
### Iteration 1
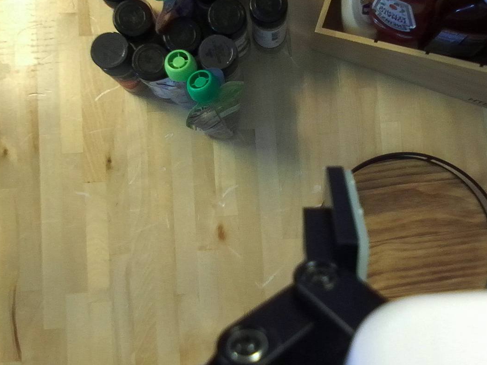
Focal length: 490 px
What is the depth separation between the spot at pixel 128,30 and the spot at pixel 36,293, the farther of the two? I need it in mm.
Approximately 95 millimeters.


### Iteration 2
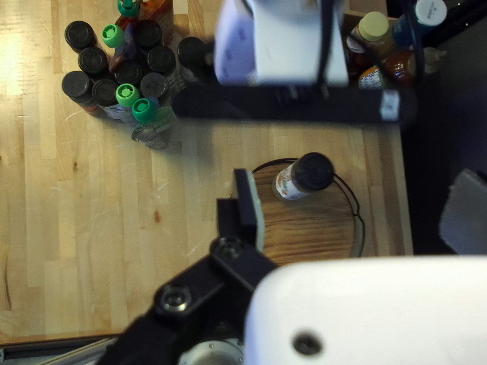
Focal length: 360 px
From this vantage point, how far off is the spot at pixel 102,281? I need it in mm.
Approximately 606 millimeters.


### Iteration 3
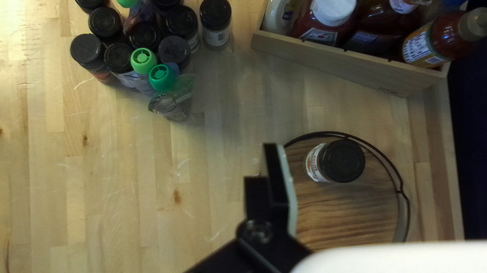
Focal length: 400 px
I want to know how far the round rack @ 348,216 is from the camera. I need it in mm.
Approximately 619 millimeters.

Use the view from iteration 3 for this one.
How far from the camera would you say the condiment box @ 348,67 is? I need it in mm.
Approximately 620 millimeters.

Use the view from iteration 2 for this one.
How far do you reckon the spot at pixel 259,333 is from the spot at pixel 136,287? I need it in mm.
Approximately 597 millimeters.

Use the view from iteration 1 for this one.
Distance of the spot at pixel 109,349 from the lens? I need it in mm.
Approximately 642 millimeters.

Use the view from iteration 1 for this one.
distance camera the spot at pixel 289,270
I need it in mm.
Approximately 634 millimeters.

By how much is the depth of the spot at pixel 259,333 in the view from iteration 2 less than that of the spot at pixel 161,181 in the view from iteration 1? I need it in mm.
584 millimeters.

